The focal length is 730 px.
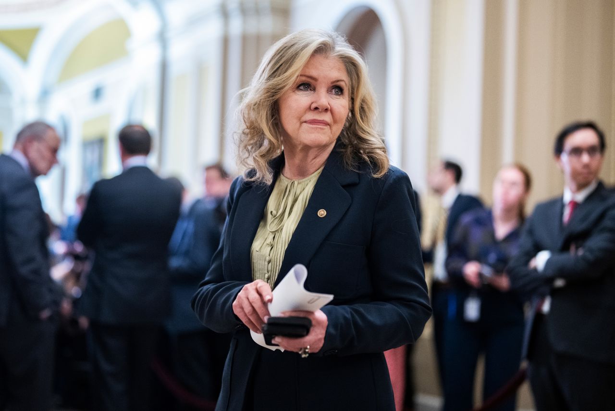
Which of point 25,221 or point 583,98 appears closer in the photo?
point 25,221

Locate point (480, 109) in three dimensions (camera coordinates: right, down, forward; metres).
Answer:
(1.31, -0.72, 5.57)

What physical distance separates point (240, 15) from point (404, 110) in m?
3.23

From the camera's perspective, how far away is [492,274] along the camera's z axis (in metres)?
4.16

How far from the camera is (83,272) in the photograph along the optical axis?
605 centimetres

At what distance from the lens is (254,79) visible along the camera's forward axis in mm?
1880

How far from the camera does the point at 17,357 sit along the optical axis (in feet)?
12.6

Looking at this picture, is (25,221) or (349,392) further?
(25,221)

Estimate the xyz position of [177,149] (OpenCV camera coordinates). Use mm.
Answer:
(-1824, -779, 10289)

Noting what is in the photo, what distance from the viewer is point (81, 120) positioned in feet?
50.7

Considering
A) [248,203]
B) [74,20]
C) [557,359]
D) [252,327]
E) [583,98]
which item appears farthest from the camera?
[74,20]

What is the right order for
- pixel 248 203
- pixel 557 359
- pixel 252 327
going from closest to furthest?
pixel 252 327 < pixel 248 203 < pixel 557 359

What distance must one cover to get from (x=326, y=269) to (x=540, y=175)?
392 centimetres

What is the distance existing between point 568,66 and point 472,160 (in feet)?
3.40

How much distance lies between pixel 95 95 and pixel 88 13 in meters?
1.65

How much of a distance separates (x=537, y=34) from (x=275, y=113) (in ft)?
12.8

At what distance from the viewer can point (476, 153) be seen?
559 centimetres

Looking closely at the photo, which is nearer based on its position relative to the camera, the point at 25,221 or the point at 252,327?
the point at 252,327

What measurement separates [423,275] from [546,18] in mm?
3982

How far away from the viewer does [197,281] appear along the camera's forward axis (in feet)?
16.6

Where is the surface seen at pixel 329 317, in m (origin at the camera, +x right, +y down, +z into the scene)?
(0.05, 0.24, 1.54)

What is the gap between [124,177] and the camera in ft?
14.5

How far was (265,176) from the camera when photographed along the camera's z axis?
1904mm
